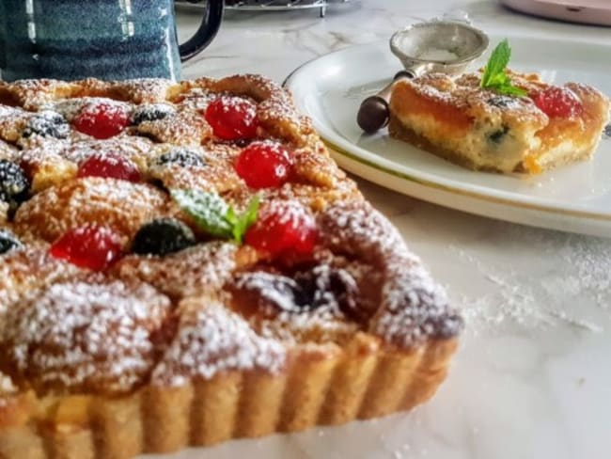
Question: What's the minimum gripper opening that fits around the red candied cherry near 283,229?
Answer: 19 millimeters.

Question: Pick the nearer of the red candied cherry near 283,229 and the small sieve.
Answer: The red candied cherry.

